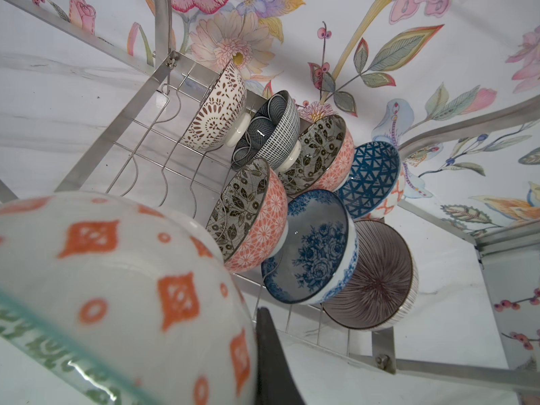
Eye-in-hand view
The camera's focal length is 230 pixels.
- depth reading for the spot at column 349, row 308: 268 millimeters.
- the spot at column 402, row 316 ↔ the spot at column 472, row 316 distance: 320 millimeters.
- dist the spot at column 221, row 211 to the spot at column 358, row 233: 172 millimeters.
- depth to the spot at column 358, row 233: 296 millimeters.
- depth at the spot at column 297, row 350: 284 millimeters.
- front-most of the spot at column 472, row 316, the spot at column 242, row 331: The spot at column 242, row 331.
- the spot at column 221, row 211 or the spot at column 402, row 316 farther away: The spot at column 221, row 211.
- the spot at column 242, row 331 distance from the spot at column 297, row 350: 255 millimeters.
